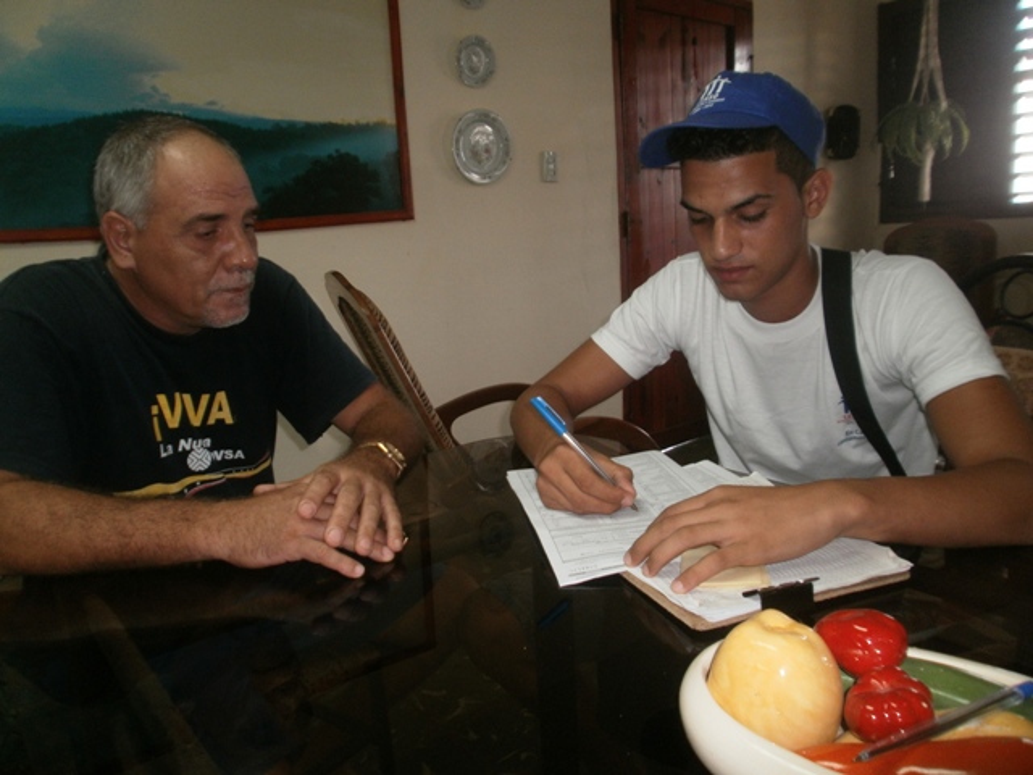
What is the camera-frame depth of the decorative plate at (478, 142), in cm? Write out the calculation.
Opposite edges: (481, 109), (481, 185)
Physical size parallel to the image plane ~ 26.5 cm
Size in the image = 185 - 109 = 76 px
Focal length ~ 780 px
Depth = focal length * physical size / size in the image = 780 * 26.5 / 76 = 272.0 cm
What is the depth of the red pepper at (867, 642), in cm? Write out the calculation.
Opposite edges: (815, 631), (906, 631)
Physical size parallel to the image plane ~ 5.2 cm
Size in the image = 906 - 815 = 91 px
Depth = focal length * physical size / size in the image = 780 * 5.2 / 91 = 44.6 cm
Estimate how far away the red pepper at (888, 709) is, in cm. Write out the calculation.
Opposite edges: (843, 708), (933, 708)
Physical size parallel to the image plane ~ 4.8 cm
Size in the image = 933 - 843 = 90 px
Depth = focal length * physical size / size in the image = 780 * 4.8 / 90 = 41.6 cm
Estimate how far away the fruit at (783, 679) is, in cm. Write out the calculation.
Opposite edges: (711, 659), (840, 726)
Physical size parallel to the image plane ~ 8.0 cm
Size in the image = sqrt((840 - 711)**2 + (726 - 659)**2) = 145 px
Depth = focal length * physical size / size in the image = 780 * 8.0 / 145 = 43.0 cm
